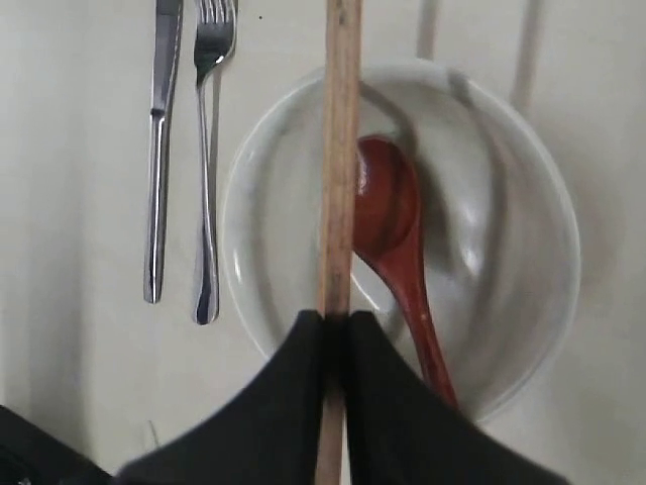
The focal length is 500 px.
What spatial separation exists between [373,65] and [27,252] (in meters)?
0.320

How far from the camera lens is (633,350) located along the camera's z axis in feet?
0.594

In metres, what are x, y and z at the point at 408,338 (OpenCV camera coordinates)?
(0.036, 0.048, 0.208)

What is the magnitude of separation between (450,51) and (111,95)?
0.681ft

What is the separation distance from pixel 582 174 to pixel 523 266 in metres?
0.040

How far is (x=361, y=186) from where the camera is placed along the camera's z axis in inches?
7.61

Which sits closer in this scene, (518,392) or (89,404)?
(518,392)

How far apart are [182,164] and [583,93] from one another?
0.659 ft

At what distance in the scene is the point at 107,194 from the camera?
12.48 inches

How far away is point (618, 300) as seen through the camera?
0.182 m

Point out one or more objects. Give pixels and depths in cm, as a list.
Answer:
- cream bowl [252,181]: 19.9 cm
- wooden chopstick [341,153]: 10.8 cm

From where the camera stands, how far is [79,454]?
365mm

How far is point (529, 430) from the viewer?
203mm

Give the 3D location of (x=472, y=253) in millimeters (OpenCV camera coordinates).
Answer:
(60, 12, 198)

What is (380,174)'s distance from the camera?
194 mm

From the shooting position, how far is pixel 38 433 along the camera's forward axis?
15.11 inches

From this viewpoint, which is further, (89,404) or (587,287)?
(89,404)

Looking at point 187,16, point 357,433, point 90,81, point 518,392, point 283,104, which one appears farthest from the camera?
point 90,81
